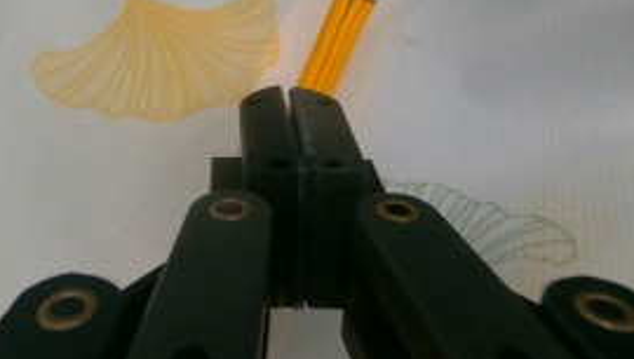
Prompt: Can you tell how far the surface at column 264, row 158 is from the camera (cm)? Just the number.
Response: 7.4

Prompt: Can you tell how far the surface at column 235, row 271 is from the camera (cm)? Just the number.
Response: 5.3

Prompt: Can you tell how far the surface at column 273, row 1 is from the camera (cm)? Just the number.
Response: 12.7

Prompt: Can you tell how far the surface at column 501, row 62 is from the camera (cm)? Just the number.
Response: 13.7

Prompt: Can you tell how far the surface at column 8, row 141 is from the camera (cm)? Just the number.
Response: 10.2

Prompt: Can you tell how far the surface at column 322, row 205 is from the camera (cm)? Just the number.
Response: 7.1

